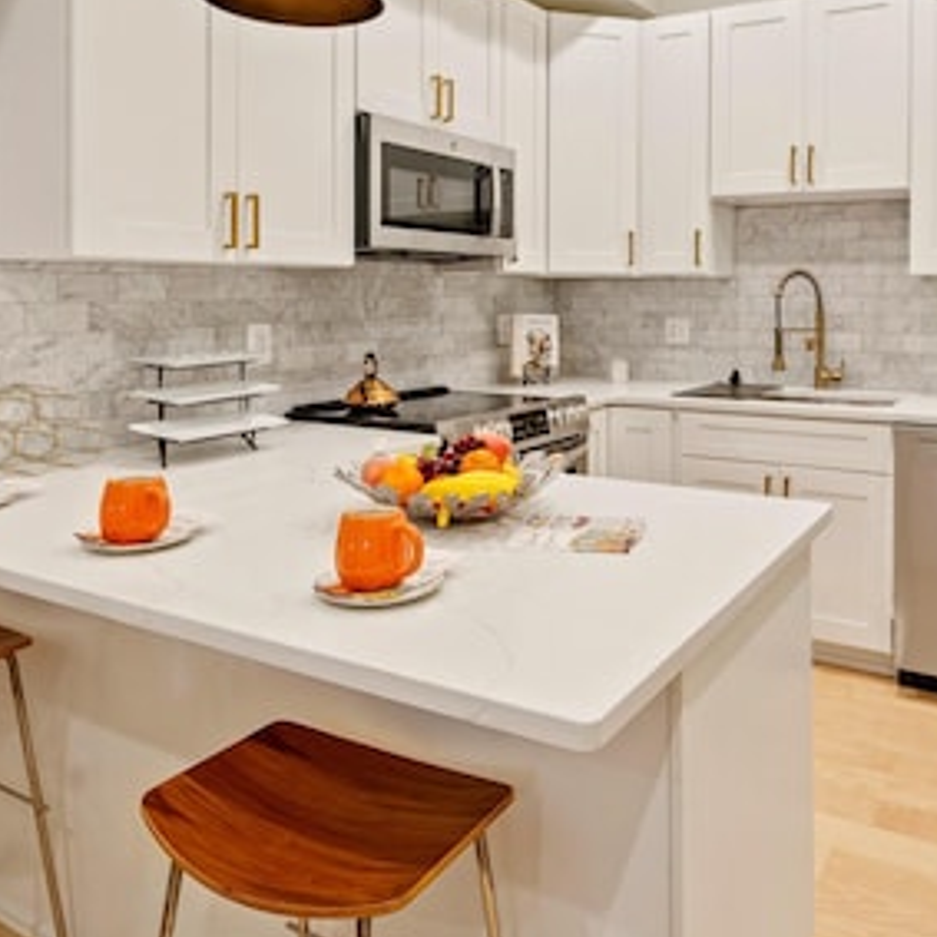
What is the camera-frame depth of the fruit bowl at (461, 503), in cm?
154.1
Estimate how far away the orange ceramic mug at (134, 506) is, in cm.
142.7
